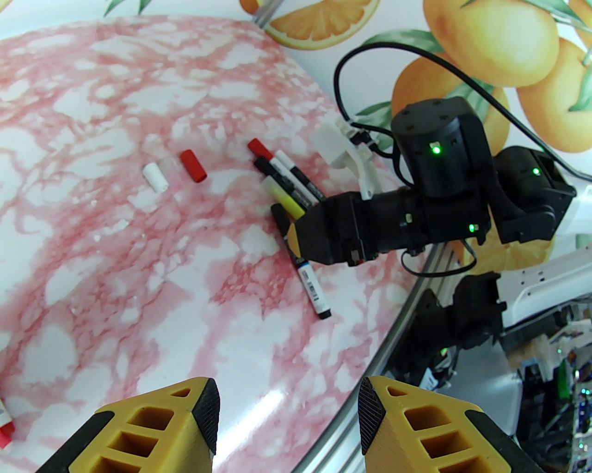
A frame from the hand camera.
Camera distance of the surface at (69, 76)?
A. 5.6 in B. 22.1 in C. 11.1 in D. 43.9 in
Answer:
C
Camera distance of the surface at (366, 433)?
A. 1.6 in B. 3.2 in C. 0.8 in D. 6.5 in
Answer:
B
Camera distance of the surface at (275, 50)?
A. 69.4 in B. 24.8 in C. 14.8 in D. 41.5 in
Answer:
B
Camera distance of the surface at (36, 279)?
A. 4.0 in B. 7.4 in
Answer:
B
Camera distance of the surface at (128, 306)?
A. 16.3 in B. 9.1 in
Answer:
B
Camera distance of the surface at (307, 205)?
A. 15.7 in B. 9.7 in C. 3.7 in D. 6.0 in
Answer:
A
